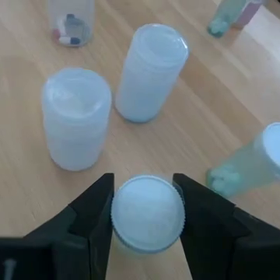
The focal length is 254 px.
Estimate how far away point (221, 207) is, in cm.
7.2
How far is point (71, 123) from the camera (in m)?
0.11
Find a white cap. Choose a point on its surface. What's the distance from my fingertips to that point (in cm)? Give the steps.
Where the fingertips would meet: at (146, 182), depth ~ 10.9 cm
White cap: at (127, 214), depth ~ 8.6 cm
Ahead = object depth - fingertip depth = 8.6 - 10.9 = -2.3 cm
Right of the fingertips ~ -0.9 cm
Down from the fingertips ~ 0.7 cm
Straight-line distance = sqrt(ahead**2 + right**2 + down**2) = sqrt((-2.3)**2 + (-0.9)**2 + 0.7**2) = 2.6 cm
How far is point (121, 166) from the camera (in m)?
0.17
